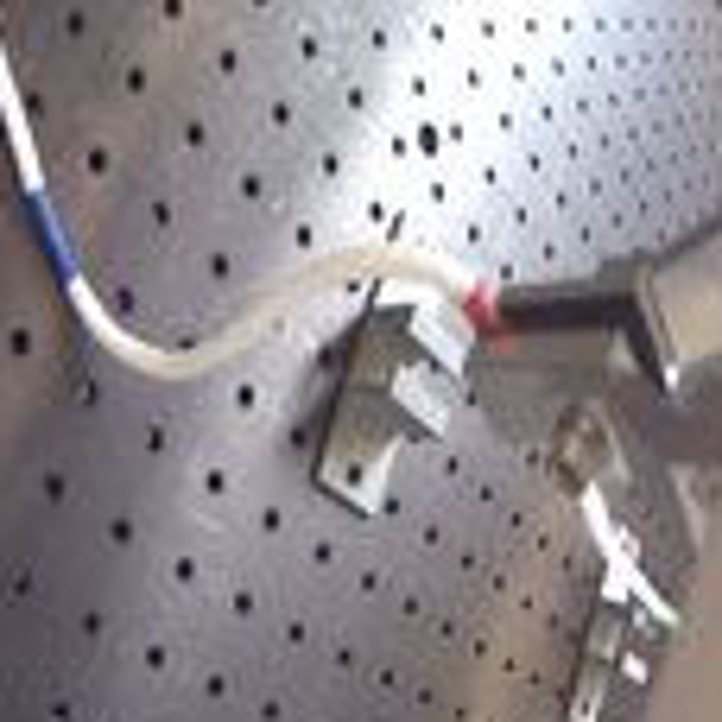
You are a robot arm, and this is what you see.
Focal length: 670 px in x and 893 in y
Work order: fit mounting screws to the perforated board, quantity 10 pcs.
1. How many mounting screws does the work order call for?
10 pcs
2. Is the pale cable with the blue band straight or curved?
Curved
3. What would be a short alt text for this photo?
Cable and metal holder on a perforated metal board
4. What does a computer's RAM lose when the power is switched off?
The data stored in it
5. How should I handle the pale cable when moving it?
Hold it gently and avoid kinking it or pulling hard on its end.
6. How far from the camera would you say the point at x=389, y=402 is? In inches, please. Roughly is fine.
9 inches
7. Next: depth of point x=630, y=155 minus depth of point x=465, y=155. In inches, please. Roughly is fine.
3 inches
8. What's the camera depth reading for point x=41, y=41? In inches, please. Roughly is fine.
7 inches
